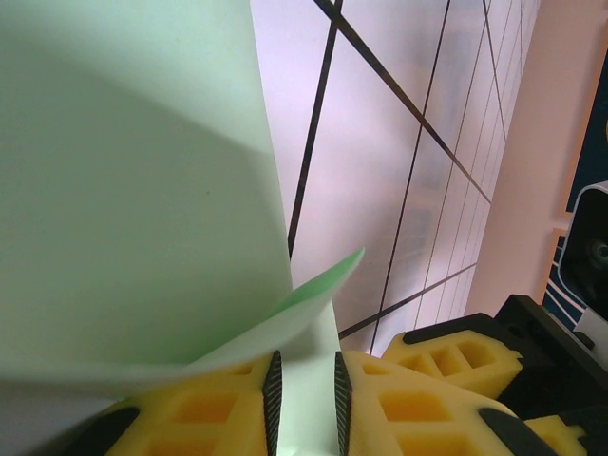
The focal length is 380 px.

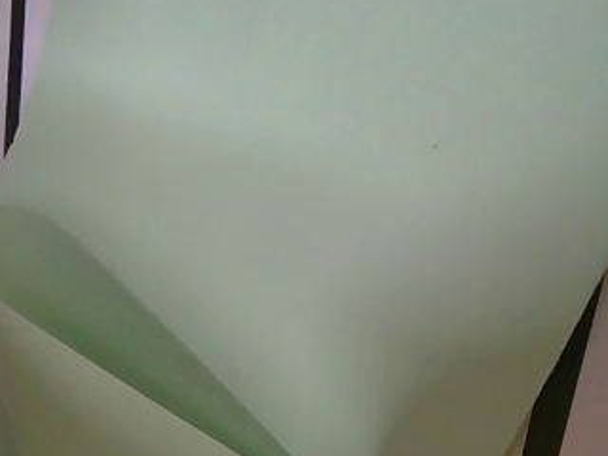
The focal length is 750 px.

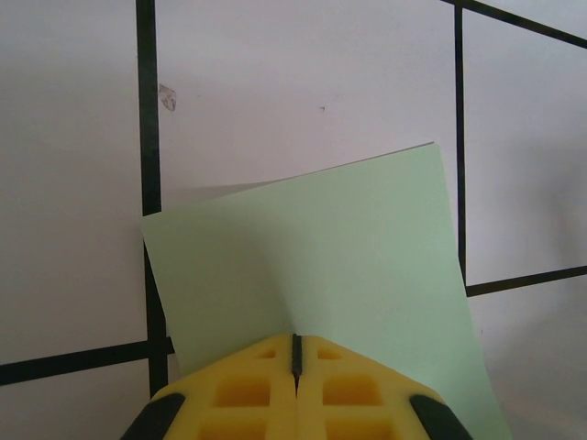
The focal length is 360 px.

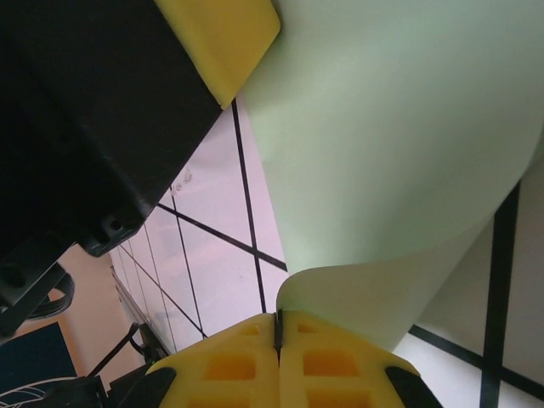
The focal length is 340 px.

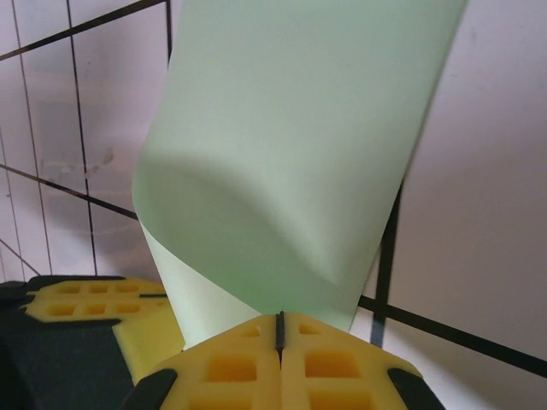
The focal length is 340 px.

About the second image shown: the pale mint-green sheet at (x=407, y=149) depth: 9 centimeters
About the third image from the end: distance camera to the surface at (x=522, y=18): 14 centimeters
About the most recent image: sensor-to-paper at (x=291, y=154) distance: 11 centimeters
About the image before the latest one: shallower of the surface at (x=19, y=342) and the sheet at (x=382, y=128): The sheet at (x=382, y=128)
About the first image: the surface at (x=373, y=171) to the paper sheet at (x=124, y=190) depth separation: 9 centimeters
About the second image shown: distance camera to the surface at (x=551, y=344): 8 centimeters
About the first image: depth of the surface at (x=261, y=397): 7 centimeters
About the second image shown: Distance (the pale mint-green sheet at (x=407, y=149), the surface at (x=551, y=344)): 3 centimeters
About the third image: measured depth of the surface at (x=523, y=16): 14 centimeters
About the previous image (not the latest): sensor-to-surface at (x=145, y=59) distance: 8 centimeters
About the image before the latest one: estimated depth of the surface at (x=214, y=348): 7 centimeters
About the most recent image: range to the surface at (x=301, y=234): 11 centimeters
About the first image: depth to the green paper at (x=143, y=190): 6 centimeters
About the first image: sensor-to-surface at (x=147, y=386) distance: 7 centimeters
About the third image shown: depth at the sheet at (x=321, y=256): 10 centimeters
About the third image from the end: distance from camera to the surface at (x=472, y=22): 12 centimeters
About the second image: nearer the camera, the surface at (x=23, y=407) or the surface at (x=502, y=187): The surface at (x=502, y=187)
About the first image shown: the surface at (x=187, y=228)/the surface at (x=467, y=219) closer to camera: The surface at (x=187, y=228)
